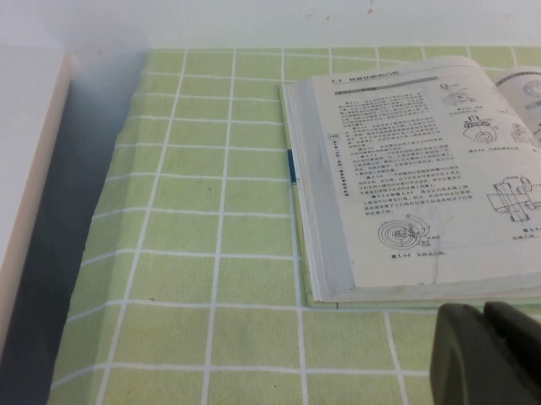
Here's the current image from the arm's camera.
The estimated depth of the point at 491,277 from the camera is 304 mm.
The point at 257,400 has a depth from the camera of 261 mm.
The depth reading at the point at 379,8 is 545 mm.
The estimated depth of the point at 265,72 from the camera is 525 mm.
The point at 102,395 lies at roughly 258 mm from the camera.
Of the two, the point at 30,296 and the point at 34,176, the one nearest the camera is the point at 34,176.
